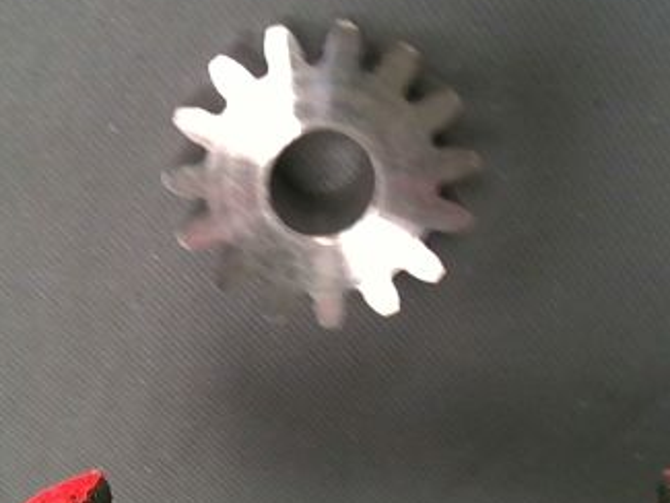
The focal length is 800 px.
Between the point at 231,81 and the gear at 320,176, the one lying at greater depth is the gear at 320,176.
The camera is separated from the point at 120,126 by 12.6 cm.
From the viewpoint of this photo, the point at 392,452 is 14.7 cm away.
